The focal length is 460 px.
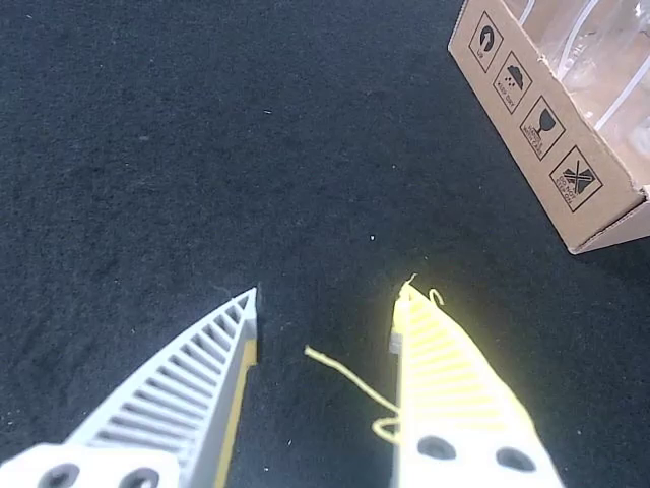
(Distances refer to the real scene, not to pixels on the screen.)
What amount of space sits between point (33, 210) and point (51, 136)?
0.159 feet

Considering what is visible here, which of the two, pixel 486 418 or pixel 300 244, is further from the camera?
pixel 300 244

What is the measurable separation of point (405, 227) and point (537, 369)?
8.6 centimetres

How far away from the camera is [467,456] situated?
7.6 centimetres

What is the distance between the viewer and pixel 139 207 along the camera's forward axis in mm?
231

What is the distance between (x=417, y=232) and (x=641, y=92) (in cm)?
12.4

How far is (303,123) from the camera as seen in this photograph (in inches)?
10.47

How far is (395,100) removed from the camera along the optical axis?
0.916 feet

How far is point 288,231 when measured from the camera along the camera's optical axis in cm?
22.8

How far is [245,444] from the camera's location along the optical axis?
0.178 metres

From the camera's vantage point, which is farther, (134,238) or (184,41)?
(184,41)

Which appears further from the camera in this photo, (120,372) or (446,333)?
(120,372)

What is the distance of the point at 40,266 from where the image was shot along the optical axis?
0.212 m

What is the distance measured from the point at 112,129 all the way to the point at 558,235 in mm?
243

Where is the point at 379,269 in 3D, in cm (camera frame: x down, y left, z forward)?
(1.5, -3.2, 22.0)

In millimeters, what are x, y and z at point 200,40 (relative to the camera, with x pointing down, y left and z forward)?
(-128, 72, 298)

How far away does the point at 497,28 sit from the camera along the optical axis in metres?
0.248

